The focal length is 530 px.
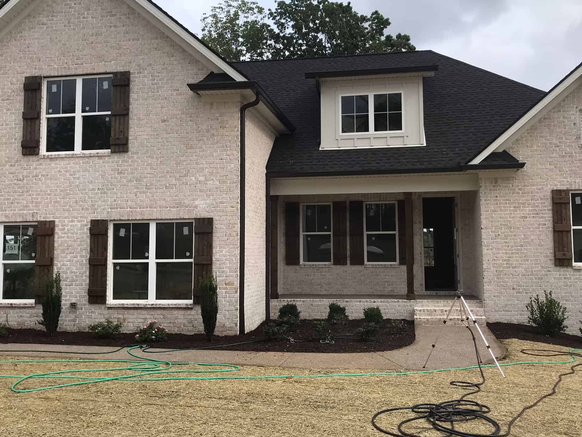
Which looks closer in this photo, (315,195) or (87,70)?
(87,70)

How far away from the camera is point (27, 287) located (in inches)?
452

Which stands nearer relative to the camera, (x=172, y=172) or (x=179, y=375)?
(x=179, y=375)

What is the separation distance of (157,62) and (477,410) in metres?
9.05

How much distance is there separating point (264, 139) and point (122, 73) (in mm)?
3380

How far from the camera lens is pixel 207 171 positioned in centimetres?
1077

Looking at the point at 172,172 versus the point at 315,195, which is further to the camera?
the point at 315,195

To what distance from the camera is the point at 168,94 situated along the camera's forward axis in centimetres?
1107

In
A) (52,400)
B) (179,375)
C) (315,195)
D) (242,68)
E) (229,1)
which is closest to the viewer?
(52,400)

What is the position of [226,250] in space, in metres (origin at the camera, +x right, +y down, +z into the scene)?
(-1.28, 0.62, 10.60)

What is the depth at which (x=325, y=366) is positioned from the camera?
26.3 feet

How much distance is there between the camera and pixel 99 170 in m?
11.2

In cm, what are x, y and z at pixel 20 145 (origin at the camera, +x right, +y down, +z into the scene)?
(-577, -157, 1158)

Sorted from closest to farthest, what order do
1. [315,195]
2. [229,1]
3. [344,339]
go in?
[344,339]
[315,195]
[229,1]

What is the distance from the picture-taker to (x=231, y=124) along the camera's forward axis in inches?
422

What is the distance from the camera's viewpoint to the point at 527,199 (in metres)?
11.4

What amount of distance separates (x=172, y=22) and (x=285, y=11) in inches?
943

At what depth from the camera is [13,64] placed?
11.8 metres

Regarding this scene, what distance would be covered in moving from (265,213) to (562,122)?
691cm

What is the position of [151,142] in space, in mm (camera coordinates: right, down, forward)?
(-2870, -1563, 11063)

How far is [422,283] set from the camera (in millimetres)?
13813

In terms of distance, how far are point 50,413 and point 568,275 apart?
32.8 ft

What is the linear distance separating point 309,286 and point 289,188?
111 inches
